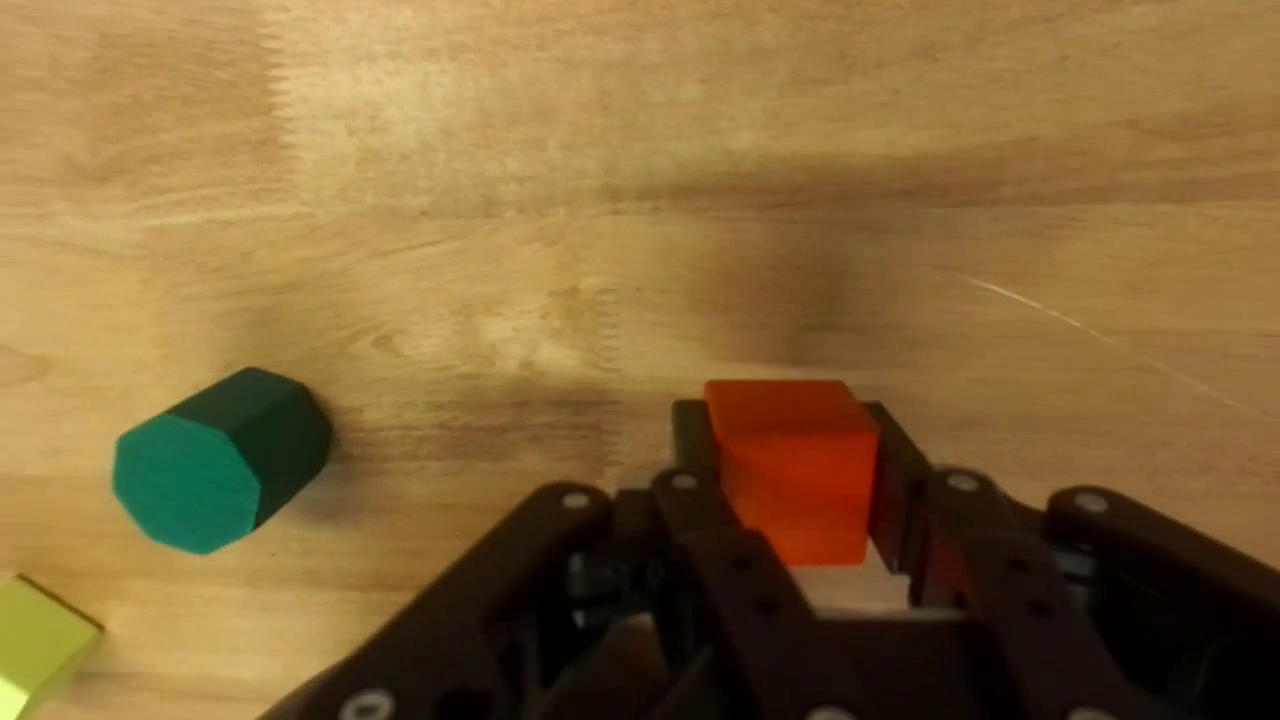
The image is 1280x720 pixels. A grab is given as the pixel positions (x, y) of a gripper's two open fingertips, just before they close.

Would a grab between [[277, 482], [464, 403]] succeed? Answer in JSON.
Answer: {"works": false, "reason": "finger_hits_object"}

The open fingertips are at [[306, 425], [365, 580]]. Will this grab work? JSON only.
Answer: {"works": false, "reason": "finger_hits_object"}

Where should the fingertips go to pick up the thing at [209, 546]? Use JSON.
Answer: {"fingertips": [[176, 355], [322, 518]]}

